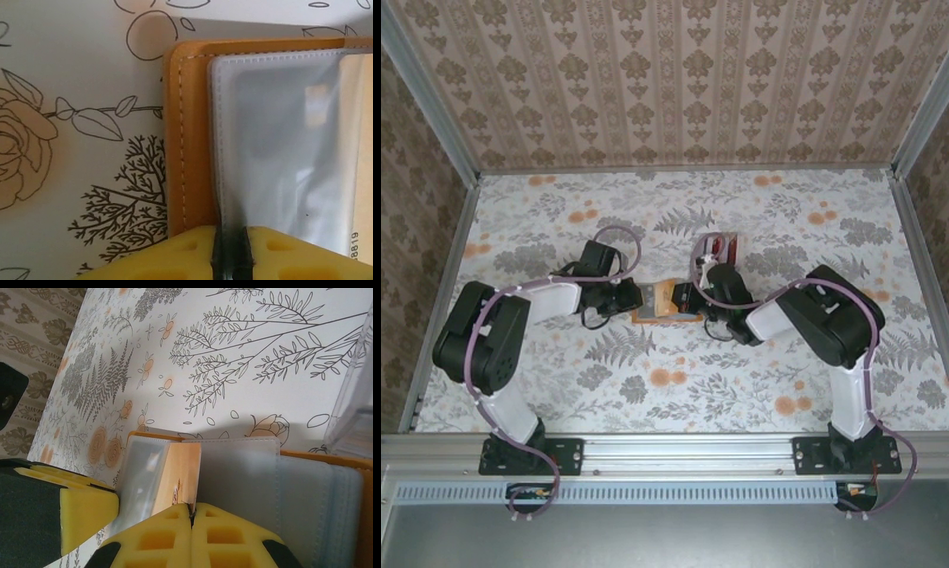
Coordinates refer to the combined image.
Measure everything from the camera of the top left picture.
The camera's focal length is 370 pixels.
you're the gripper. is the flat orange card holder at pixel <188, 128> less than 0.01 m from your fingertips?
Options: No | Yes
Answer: No
